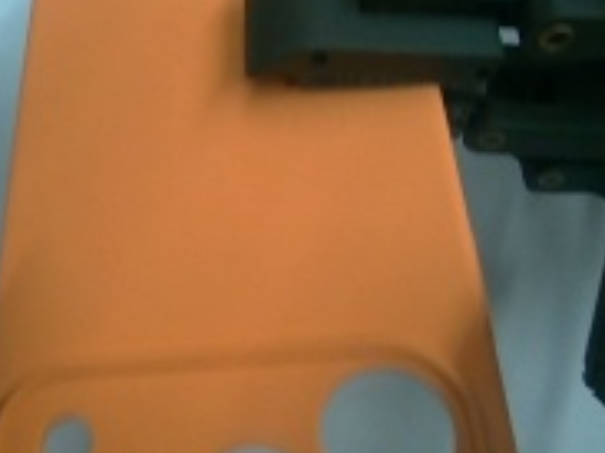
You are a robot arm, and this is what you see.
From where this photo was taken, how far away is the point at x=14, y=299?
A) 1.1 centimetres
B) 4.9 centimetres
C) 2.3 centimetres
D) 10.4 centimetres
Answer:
D)
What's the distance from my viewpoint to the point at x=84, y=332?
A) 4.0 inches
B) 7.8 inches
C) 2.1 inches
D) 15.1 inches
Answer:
A)
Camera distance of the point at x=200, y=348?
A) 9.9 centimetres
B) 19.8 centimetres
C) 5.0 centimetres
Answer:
A)
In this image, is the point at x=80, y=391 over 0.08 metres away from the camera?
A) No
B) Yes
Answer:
B)
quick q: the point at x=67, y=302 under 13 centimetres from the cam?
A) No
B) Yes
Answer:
B)
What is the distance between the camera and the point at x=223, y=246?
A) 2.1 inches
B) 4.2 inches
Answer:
B)
